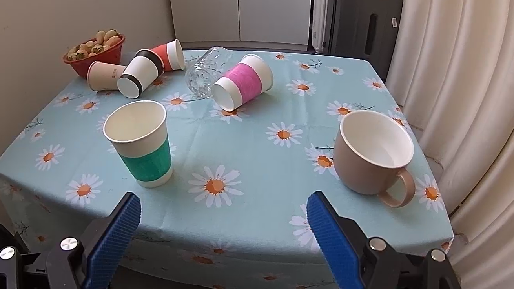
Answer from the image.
If the beige mug is going to bump into the tan cup near (102, 75) by moving sideways, it has to move which way in the picture, left or right?
Answer:
left
If the camera photo were rotated 180 degrees, which side of the tan cup near (102, 75) would the beige mug appear on: left or right?
Answer:
left
Towing the tan cup near (102, 75) and the beige mug away from the lens together, is the beige mug the trailing one?
Answer:
yes
If you cropped rows off the top of the photo one at a time, which of the green-banded paper cup near (143, 144) or the black-banded cup near (139, 73) would disappear first?
Answer:
the black-banded cup
From the viewpoint of someone facing the lens, which side is the black-banded cup near (139, 73) on when compared to the pink-banded cup near (243, 81), right or left?
Answer:
right
To hold on to the green-banded paper cup near (143, 144) for as long as possible while panning, which way should the camera go, left or right?
Answer:
left
